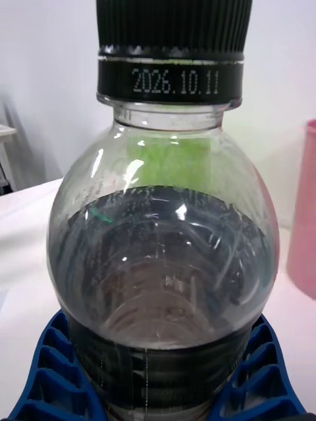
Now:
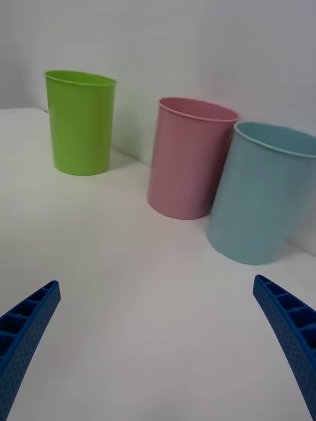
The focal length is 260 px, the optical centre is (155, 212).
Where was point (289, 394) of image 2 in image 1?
out of view
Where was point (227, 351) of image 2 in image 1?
out of view
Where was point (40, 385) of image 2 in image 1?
out of view
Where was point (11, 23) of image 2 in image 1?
[72, 93]
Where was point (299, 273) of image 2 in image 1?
out of view
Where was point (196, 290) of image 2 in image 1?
out of view
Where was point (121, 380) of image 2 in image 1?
out of view
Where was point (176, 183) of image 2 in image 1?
out of view
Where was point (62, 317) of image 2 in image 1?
out of view
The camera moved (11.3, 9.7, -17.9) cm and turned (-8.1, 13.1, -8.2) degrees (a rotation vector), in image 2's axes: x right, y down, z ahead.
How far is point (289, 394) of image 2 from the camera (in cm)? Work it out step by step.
Match in image 1: out of view, so can't triangulate
Depth ≈ 30.8 cm
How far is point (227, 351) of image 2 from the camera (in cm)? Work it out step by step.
Match in image 1: out of view, so can't triangulate
Depth ≈ 34.0 cm
